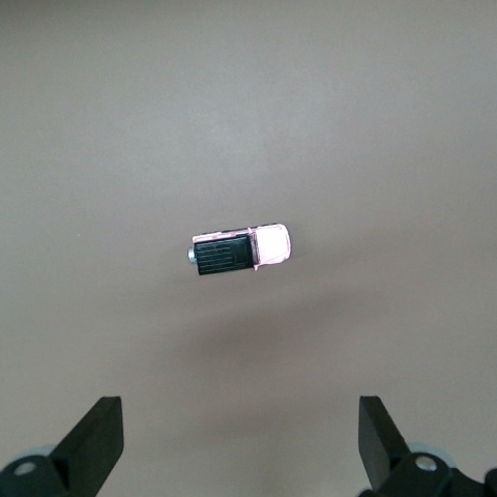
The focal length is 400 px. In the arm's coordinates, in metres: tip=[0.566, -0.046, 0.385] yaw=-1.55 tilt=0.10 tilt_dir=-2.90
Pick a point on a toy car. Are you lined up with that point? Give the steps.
Toy car: pixel (226, 251)
Going straight down, the gripper lands at: (252, 251)
Offset right in the image ≈ -0.033 m
Offset up in the image ≈ 0.002 m
Image right, in the arm's axes = (cos(yaw), sin(yaw)) = (cos(-1.55), sin(-1.55)) = (0.021, -1.000)
Image up, in the arm's axes = (-sin(yaw), cos(yaw)) = (1.000, 0.021)
Move = offset right × image right + offset up × image up = -0.033 × (0.021, -1.000) + 0.002 × (1.000, 0.021) = (0.001, 0.033) m
Goal = tip + move = (0.566, -0.046) + (0.001, 0.033) = (0.567, -0.013) m
Length of the move = √(0.001² + 0.033²) = 0.033 m
Lined up (within 0.02 m)? 0.033 ≥ 0.02, so no
